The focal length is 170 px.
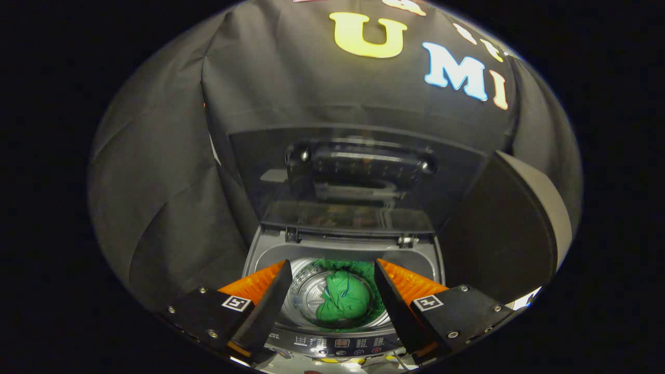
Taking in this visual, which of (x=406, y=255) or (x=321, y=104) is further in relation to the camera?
(x=321, y=104)

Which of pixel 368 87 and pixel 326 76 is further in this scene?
pixel 368 87

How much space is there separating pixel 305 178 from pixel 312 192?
1.16 inches

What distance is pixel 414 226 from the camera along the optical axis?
29.2cm

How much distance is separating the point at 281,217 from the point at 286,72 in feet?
1.785

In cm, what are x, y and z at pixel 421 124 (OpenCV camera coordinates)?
(37.0, -34.9, 61.8)

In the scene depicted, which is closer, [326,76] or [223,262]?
[326,76]

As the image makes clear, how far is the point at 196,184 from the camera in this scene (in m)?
0.442

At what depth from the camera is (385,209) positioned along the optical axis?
0.257 metres

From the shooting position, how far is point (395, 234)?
0.310 m

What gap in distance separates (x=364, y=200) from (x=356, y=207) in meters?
0.022

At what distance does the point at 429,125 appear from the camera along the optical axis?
2.030 ft

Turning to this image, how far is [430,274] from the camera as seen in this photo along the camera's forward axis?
266 millimetres

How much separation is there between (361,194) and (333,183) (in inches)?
1.76

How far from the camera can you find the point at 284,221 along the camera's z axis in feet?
0.950

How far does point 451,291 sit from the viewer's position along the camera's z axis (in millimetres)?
67

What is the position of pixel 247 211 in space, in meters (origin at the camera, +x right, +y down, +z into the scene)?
(-0.411, 0.090, 0.701)
